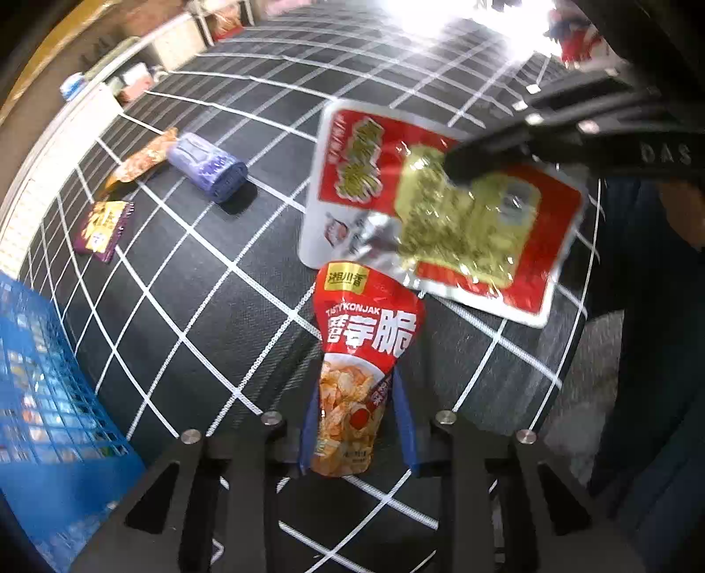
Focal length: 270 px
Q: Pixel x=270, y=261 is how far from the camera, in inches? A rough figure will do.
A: I'd estimate 6 in.
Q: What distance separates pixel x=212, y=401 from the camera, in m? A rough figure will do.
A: Maybe 0.12 m.
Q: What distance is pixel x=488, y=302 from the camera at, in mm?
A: The camera is 135 mm from pixel x=488, y=302.
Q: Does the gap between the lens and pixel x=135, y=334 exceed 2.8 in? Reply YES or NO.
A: YES
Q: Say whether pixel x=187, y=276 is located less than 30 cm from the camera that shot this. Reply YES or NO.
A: YES
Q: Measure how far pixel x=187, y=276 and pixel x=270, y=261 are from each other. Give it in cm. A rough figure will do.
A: Roughly 6 cm.
